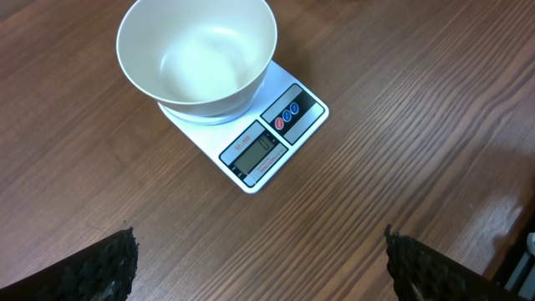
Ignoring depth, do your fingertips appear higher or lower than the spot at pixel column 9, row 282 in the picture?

Higher

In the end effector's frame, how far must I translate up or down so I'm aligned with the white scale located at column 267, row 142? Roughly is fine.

Down: 6 centimeters

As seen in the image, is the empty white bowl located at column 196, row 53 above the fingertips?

Yes

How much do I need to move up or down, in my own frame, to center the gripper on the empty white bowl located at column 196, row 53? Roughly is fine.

Up: 3 centimeters

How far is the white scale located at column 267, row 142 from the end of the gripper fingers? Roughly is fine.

Approx. 24 centimeters

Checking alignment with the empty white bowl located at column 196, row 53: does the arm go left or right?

Left

